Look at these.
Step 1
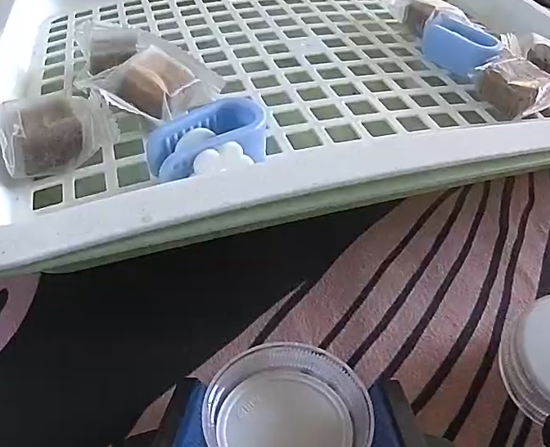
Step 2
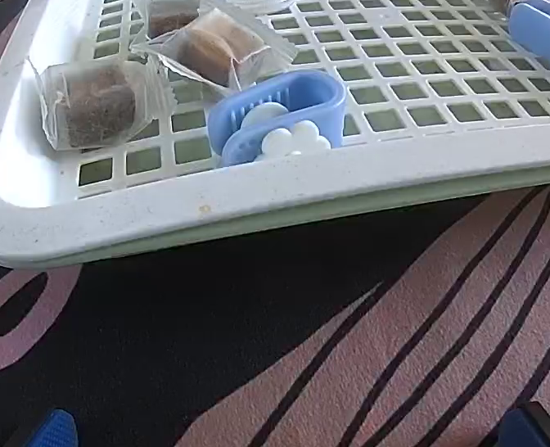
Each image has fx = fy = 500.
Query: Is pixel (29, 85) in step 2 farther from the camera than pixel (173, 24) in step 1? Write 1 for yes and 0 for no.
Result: 0
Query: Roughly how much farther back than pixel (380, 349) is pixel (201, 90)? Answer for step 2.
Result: 0.043 m.
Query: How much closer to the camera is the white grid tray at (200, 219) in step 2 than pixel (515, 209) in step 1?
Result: 0.078 m.
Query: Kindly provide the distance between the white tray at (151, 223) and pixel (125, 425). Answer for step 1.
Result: 0.053 m.
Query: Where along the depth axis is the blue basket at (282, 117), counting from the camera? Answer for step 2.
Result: 0.130 m.
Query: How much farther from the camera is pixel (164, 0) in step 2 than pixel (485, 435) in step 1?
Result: 0.070 m.
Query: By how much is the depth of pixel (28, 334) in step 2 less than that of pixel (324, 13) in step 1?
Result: 0.151 m.
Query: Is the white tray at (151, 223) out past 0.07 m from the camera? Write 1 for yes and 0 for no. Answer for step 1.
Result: 1
